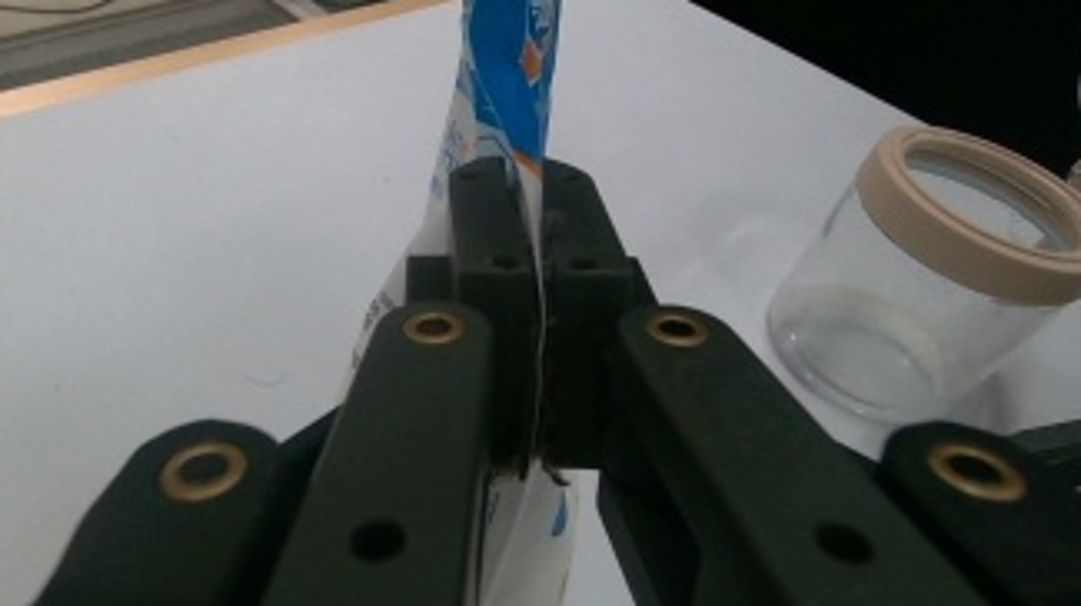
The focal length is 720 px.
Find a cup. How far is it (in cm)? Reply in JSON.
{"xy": [962, 244], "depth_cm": 22.9}
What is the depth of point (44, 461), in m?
0.218
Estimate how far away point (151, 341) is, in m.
0.256
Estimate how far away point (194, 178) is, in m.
0.325
